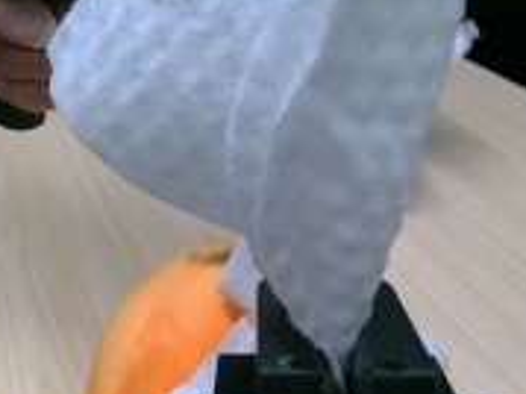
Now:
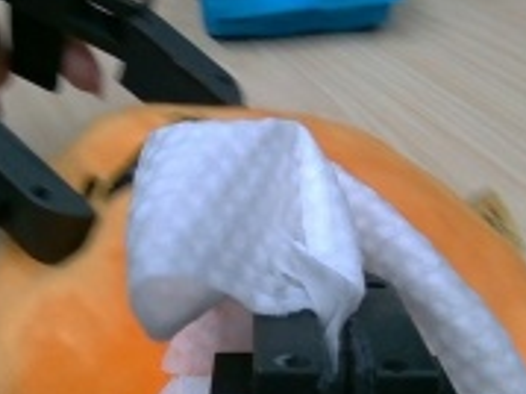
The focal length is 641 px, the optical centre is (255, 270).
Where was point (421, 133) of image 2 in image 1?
[407, 296]
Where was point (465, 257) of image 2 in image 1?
out of view
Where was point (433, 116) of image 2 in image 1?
[419, 282]
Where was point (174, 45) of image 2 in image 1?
moved
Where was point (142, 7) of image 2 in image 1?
moved
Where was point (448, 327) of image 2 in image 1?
out of view
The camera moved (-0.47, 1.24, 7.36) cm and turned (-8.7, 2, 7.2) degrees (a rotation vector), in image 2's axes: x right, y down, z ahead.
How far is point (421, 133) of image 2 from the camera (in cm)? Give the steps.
In image 1: (407, 296)
Lens distortion: small
With the camera's turn undone = (407, 296) rotated by (8.7, -2, -7.2) degrees = (381, 181)
Disparity in y = 181 - 133 = 48 px
Pixels from centre = 181 - 270 = -89 px
Depth = (focal length · move down - pixels from centre · move ahead) / disparity = (641 · 1.24 - (-89) · 7.36) / 48 = (794.84 - (-655.04)) / 48 = 1449.88 / 48 = 30.2 cm
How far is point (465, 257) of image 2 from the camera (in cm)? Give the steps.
In image 1: out of view, so can't triangulate
Estimated depth ≈ 11.8 cm
